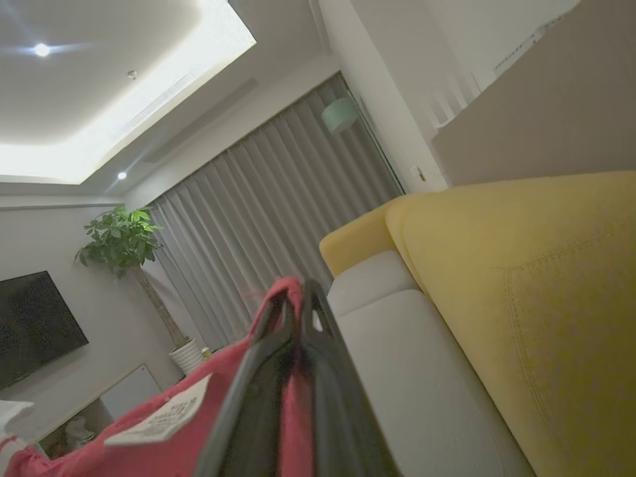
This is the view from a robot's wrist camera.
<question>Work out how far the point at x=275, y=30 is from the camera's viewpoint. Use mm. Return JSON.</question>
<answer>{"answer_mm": 2857}</answer>
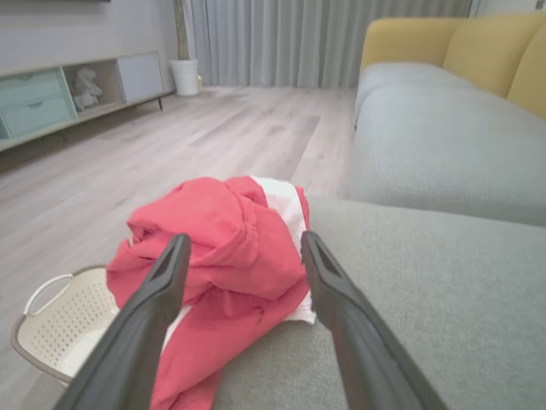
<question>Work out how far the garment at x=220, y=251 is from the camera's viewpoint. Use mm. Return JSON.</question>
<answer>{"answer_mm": 168}</answer>
